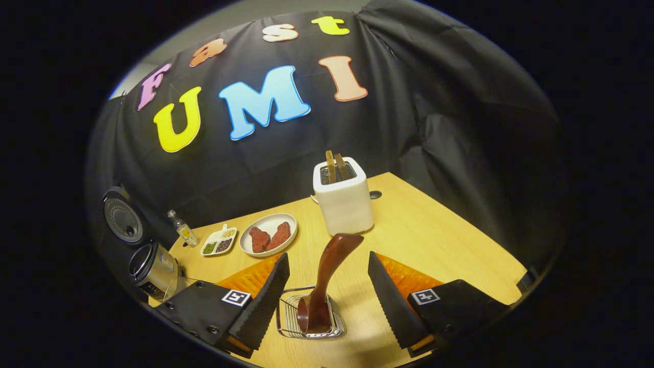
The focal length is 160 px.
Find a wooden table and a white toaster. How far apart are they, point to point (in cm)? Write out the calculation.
Wooden table: at (439, 239), depth ≈ 28.2 cm
White toaster: at (343, 197), depth ≈ 33.6 cm
Gap across the image ≈ 24.1 cm
Depth gap = 33.6 − 28.2 = 5.4 cm
Total distance = √(gap across the image² + depth gap²) = √(24.1² + 5.4²) = 24.7 cm
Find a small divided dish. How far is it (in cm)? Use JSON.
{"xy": [219, 240], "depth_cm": 47.4}
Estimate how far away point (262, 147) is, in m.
0.620
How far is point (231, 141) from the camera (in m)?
0.581
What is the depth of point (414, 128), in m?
0.701
